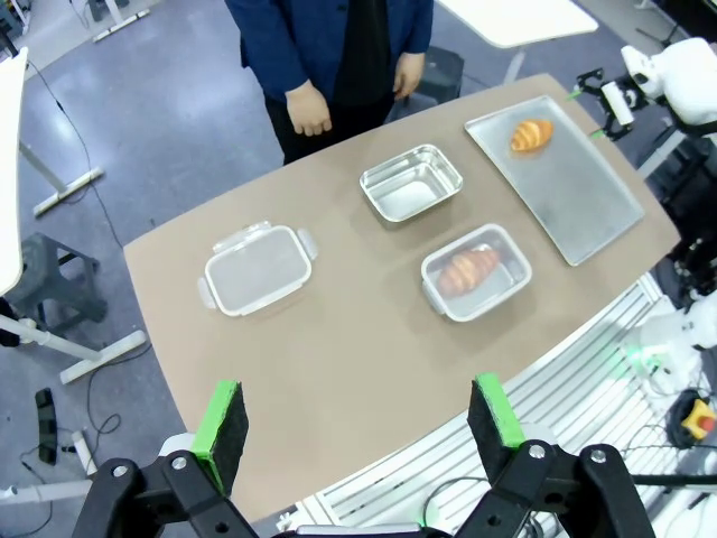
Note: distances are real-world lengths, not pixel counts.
How much distance lies between point 345,272 and point 686,212, point to point?
Answer:
231 centimeters.
How far from the camera would you say point 10,359 is?
Answer:
150 centimeters.
Depth reading at point 176,62?
Answer:
216 centimeters.
